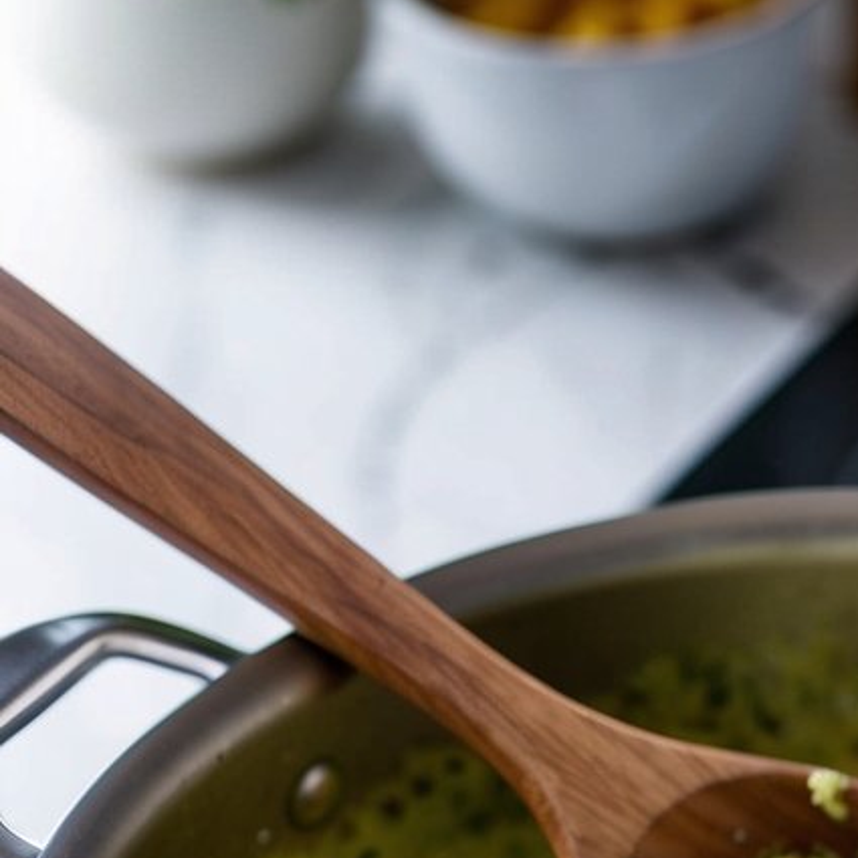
Q: Given the point at 523,239 and the point at 202,467, return the one closer to the camera.
A: point at 202,467
Q: Given the point at 217,511 and the white bowl near 626,89, return the one closer to the camera.
A: point at 217,511
Q: Give me the depth of the point at 566,227. Report lengths in inches. Round it. Leave out the unit.
A: 44
Q: So how far is the white bowl near 626,89 from the point at 523,239? Report lengths in inches. Round it. Leave out the unit.
A: 3
